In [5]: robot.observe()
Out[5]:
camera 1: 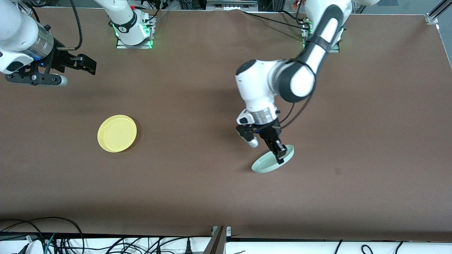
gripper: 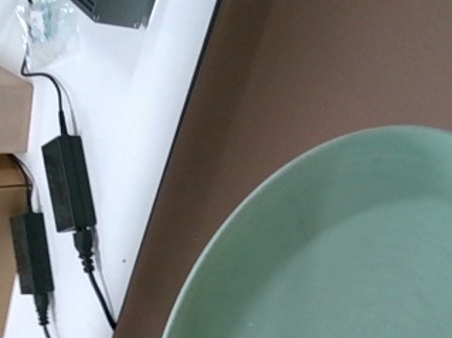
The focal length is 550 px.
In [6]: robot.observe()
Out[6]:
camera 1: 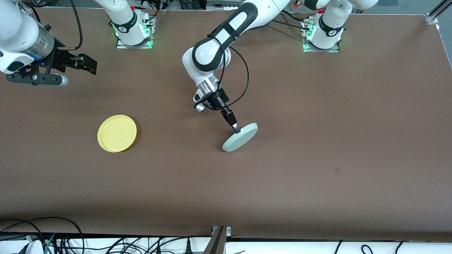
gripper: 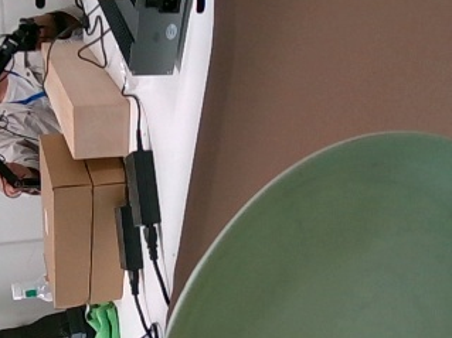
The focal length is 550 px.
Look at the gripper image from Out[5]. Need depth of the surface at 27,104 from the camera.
0.696 meters
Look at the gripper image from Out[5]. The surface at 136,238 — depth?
0.553 meters
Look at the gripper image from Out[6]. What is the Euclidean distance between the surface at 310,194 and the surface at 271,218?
0.016 meters
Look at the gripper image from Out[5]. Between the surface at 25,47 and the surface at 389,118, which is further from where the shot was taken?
the surface at 25,47
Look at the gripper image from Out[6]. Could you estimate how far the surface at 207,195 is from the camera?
0.584 meters
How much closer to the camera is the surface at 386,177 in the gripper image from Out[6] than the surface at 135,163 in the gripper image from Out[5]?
0.368 meters
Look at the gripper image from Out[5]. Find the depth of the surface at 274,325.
0.180 meters
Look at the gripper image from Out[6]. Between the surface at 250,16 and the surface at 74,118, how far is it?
0.460 meters
